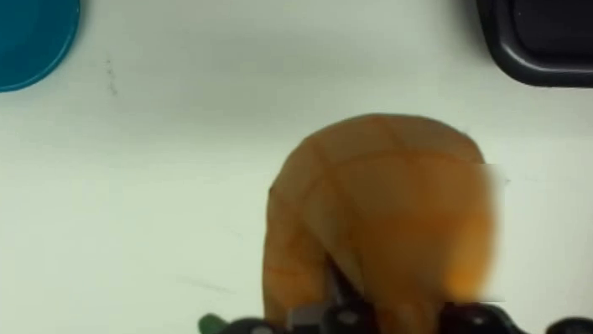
**Question:** Between the surface at (362, 104) and the surface at (319, 31), what's the distance? In centimeters, please. A rough figure will do. Number only.
**Answer:** 5

**Question:** Need depth of the surface at (74, 233) from the camera. In centimeters, please. A rough figure will do. Number only.
**Answer:** 35

**Question:** Estimate how far the surface at (74, 233) lies from the surface at (501, 322) in the physical scene. In centimeters, please. A rough figure will do. Number only.
**Answer:** 29

**Question:** Would you say the surface at (362, 104) or the surface at (382, 289) is farther from the camera?
**Answer:** surface at (362, 104)

**Question:** camera to the surface at (325, 229) distance pls
In centimeters, please. A rough figure will do. Number only.
**Answer:** 16

**Question:** The surface at (592, 253) closer than 80 cm to the lens?
**Answer:** yes

